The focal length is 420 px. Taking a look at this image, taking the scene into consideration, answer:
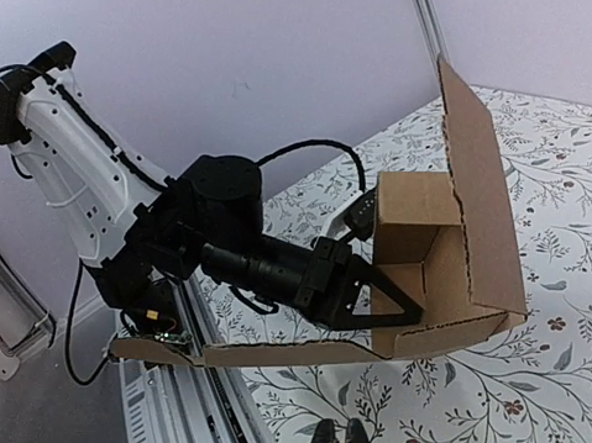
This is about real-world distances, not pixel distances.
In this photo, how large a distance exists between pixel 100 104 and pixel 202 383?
0.491 meters

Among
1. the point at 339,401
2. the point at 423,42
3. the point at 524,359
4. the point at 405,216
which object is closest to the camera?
the point at 405,216

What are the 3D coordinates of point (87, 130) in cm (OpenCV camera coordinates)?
(-20.2, -8.6, 36.7)

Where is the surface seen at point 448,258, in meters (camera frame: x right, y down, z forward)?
(0.106, 0.026, 0.282)

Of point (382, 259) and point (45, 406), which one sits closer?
point (382, 259)

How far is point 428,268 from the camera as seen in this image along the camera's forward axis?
341 millimetres

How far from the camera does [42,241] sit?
27.57 inches

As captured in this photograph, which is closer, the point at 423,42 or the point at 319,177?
the point at 319,177

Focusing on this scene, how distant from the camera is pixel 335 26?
78.6cm

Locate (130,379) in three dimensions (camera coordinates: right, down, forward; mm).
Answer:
(-233, 218, 530)

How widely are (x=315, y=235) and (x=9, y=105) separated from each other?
45.1 cm

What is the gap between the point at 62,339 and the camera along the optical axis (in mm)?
704

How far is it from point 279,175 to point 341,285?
1.677 feet

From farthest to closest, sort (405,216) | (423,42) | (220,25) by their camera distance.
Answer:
(423,42), (220,25), (405,216)

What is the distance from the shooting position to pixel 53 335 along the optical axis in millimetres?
728

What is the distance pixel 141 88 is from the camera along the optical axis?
0.684 metres

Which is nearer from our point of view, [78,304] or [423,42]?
[78,304]

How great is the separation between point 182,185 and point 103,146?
98mm

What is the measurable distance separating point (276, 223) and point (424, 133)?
32.8cm

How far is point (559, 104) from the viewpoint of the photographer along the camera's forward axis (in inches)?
25.41

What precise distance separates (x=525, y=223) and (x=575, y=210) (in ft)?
0.220

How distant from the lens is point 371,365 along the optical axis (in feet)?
1.313

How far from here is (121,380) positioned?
535 millimetres
